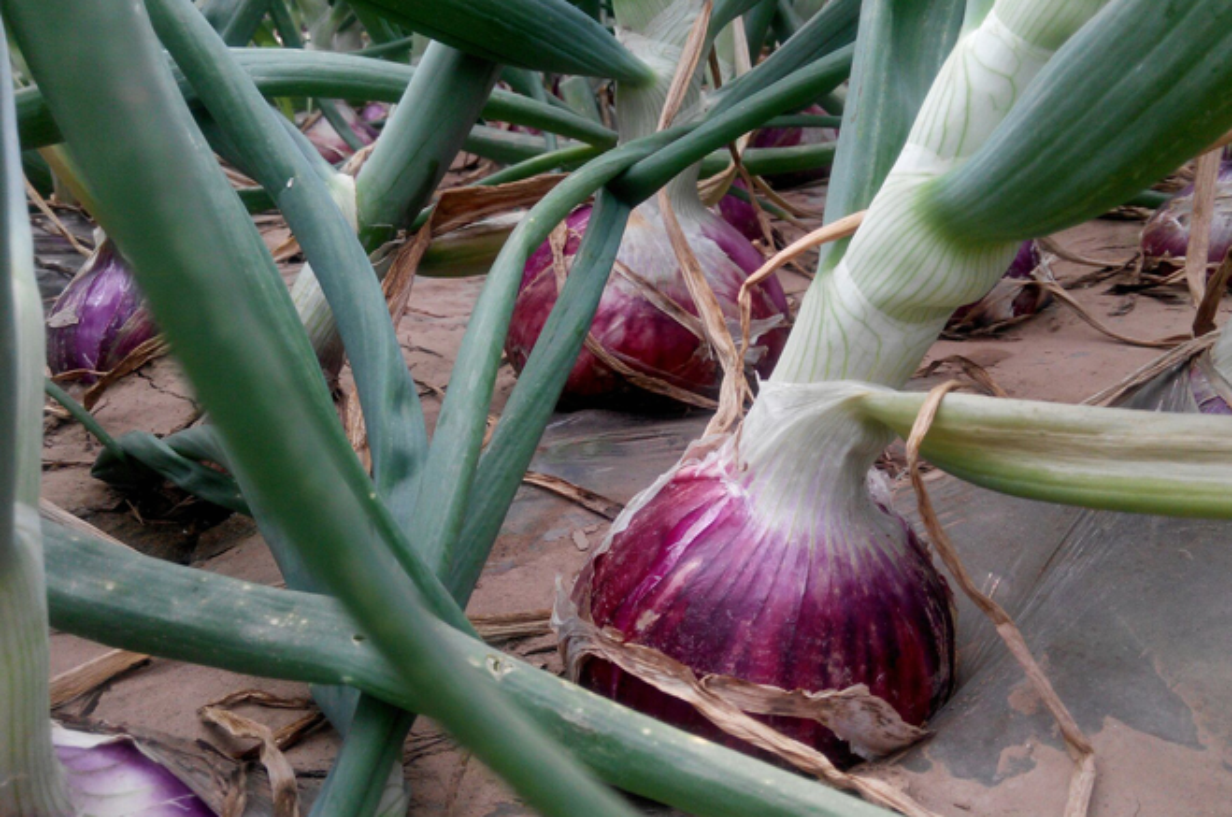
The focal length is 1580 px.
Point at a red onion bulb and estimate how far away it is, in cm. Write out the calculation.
Pixel: (647, 318)
Edges: (513, 322), (782, 296)
Apparent size = sqrt((782 - 513)**2 + (322 - 296)**2) = 270 px
Physical size ~ 9.1 cm
Depth = focal length * physical size / apparent size = 1580 * 9.1 / 270 = 53.3 cm
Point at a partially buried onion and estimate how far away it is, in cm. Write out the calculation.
Pixel: (771, 584)
Edges: (602, 546), (950, 621)
Apparent size = sqrt((950 - 602)**2 + (621 - 546)**2) = 356 px
Physical size ~ 7.7 cm
Depth = focal length * physical size / apparent size = 1580 * 7.7 / 356 = 34.2 cm
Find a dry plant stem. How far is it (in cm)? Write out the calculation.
Pixel: (711, 326)
Edges: (664, 189), (739, 421)
Apparent size = sqrt((739 - 664)**2 + (421 - 189)**2) = 244 px
Physical size ~ 6.4 cm
Depth = focal length * physical size / apparent size = 1580 * 6.4 / 244 = 41.4 cm
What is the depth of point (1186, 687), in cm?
32.5
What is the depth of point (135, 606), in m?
0.284
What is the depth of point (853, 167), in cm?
35.4
